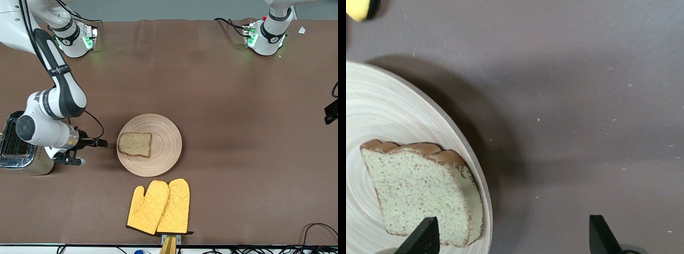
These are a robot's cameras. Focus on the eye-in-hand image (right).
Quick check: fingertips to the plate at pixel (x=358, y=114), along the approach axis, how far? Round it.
Roughly 13 centimetres.
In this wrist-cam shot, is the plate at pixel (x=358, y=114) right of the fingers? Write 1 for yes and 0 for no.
0
